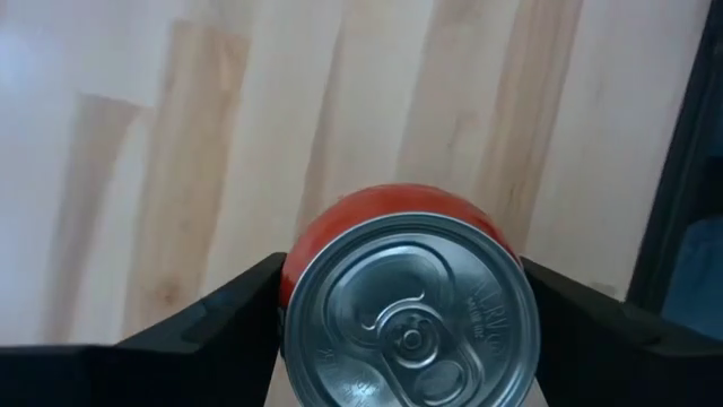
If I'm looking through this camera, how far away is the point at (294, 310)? 7.6 cm or so.
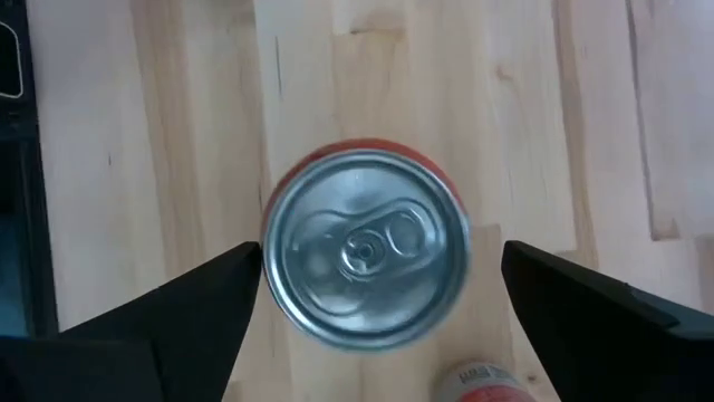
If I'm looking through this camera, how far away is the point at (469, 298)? 21.5 cm or so.
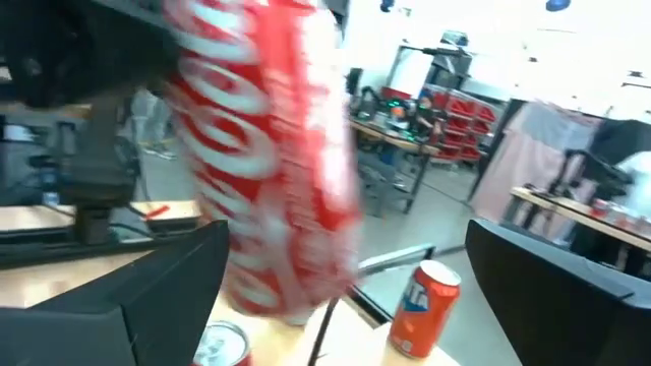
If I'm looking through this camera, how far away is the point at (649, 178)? 218.5 cm or so.
